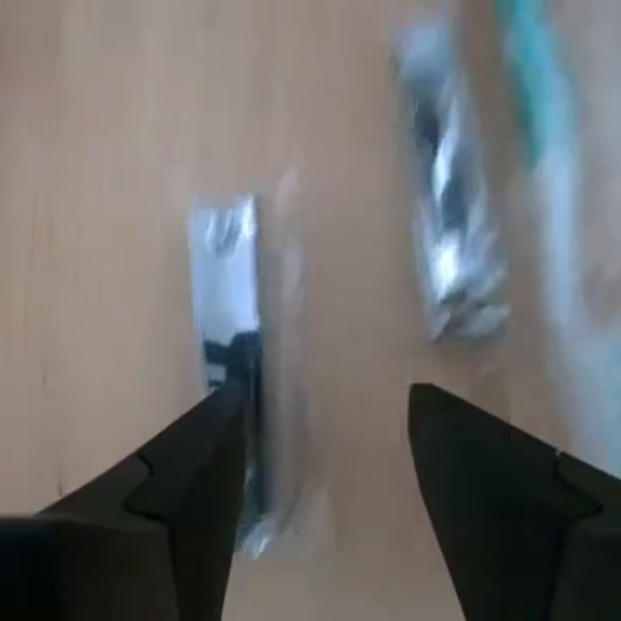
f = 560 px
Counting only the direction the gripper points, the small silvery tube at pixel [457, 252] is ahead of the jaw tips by 2.4cm.
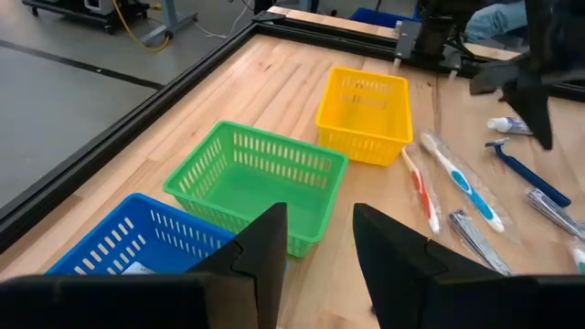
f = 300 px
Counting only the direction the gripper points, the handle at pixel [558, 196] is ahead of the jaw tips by 22.7cm.
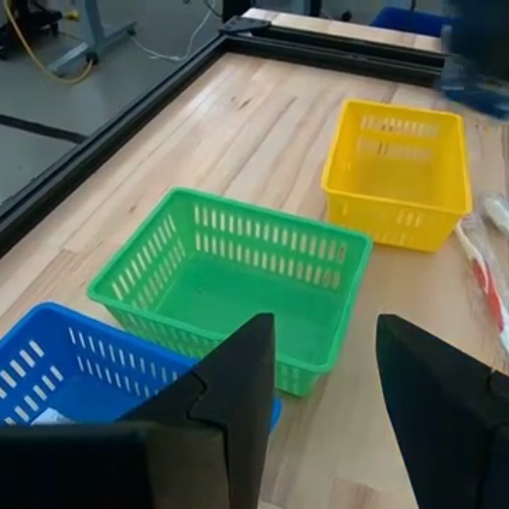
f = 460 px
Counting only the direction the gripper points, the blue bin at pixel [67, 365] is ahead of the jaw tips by 14.2cm.
